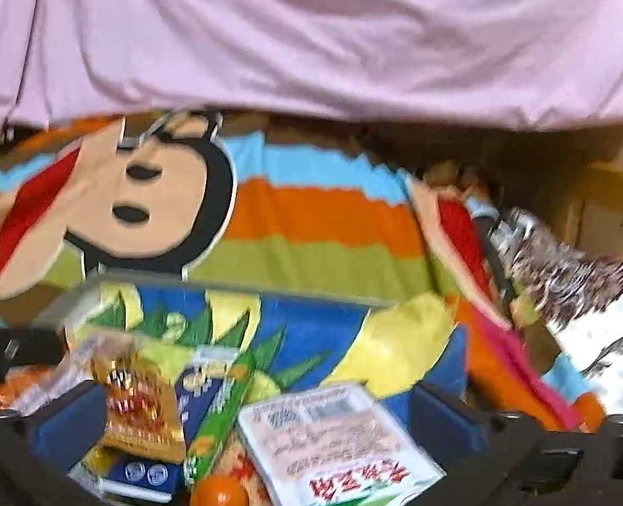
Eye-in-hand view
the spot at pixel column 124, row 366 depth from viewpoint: 32.7 centimeters
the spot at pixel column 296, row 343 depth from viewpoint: 43.0 centimeters
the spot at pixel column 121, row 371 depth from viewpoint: 32.2 centimeters
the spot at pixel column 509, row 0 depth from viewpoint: 56.4 centimeters
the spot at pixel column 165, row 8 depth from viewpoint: 74.6 centimeters
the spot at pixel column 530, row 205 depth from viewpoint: 76.5 centimeters
